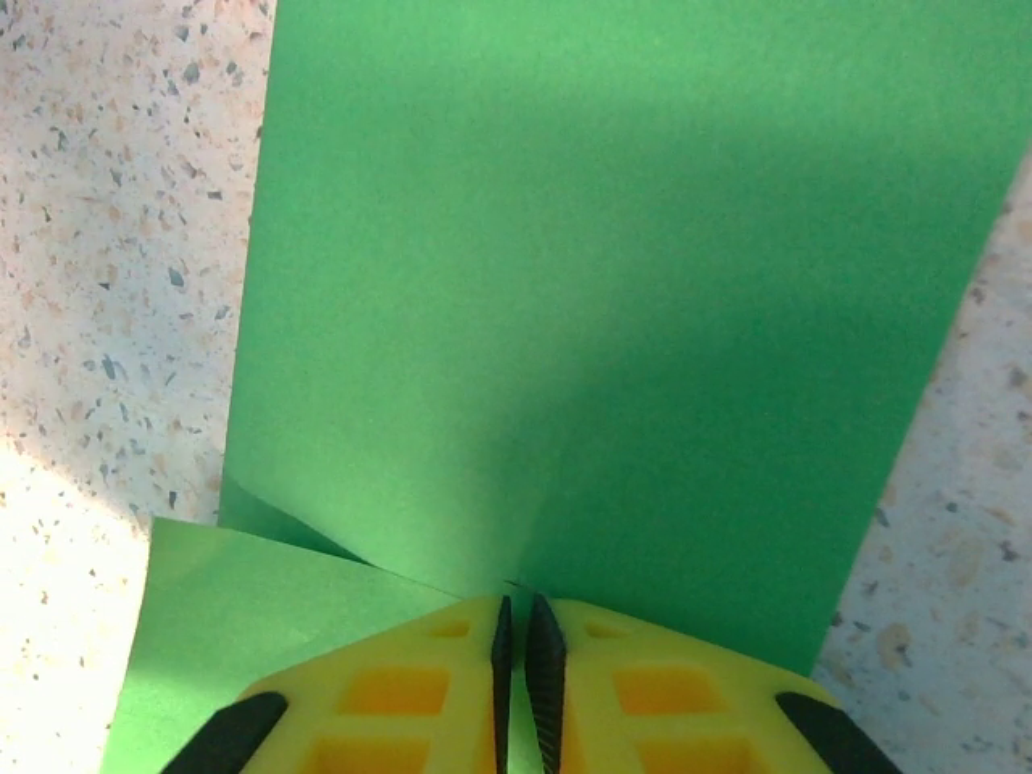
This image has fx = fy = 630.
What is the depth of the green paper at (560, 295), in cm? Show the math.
Physical size ≈ 10.1 cm
Opposite edges: (248, 259), (942, 339)
Size in pixels = √((942 − 248)² + (339 − 259)²) = 699 px
Depth = focal length × physical size ÷ size in pixels = 630 × 10.1 ÷ 699 = 9.1 cm
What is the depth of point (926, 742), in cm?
7.4
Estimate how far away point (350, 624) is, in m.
0.103
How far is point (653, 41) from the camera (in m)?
0.077
